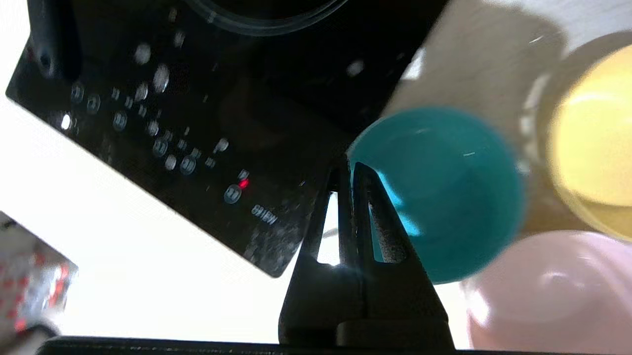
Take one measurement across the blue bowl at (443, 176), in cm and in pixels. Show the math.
Actual size ≈ 11.0 cm
Edges: (399, 113), (498, 254)
Apparent size = √((498 − 399)² + (254 − 113)²) = 172 px
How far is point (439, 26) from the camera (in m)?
0.222
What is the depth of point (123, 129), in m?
0.266
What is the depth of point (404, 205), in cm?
23.9
